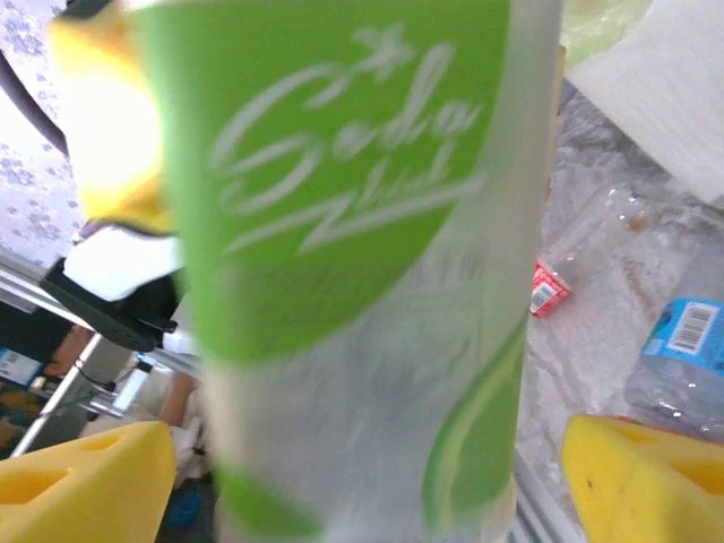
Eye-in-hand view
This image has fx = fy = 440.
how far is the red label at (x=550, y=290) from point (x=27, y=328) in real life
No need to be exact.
approx 91 cm
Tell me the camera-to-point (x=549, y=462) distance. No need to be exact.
Close to 41 cm.
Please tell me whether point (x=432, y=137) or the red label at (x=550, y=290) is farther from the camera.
The red label at (x=550, y=290), by depth.
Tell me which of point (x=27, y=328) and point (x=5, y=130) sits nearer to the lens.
That would be point (x=5, y=130).
